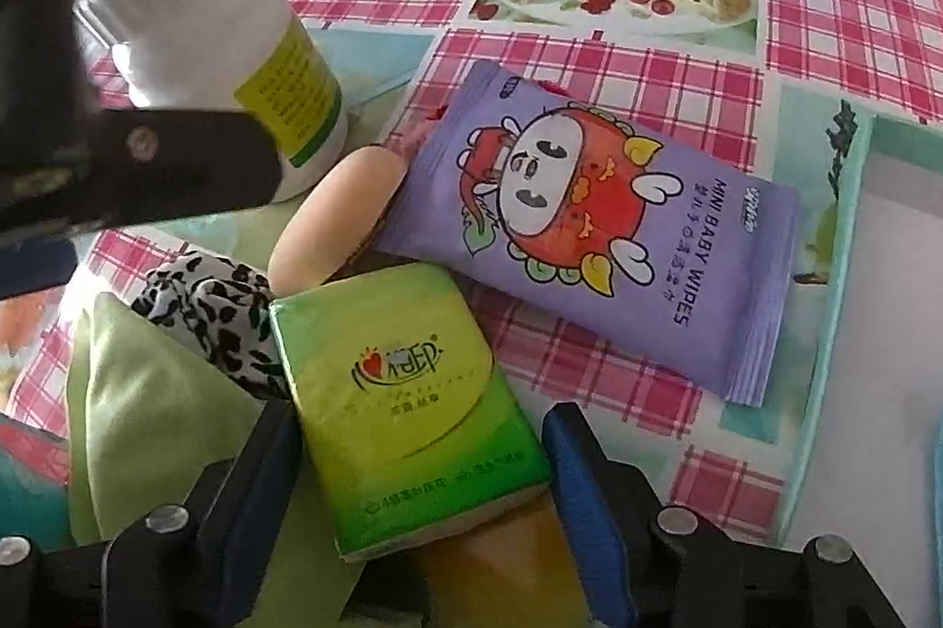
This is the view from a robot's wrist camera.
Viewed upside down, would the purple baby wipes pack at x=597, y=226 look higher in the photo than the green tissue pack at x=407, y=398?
no
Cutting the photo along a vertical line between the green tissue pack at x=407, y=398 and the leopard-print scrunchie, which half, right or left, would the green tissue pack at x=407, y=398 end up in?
right
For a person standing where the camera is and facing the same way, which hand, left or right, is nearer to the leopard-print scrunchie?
left
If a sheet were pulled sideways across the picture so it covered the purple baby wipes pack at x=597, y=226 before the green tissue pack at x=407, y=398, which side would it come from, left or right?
right
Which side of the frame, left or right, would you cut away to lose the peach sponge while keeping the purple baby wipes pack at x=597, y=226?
left
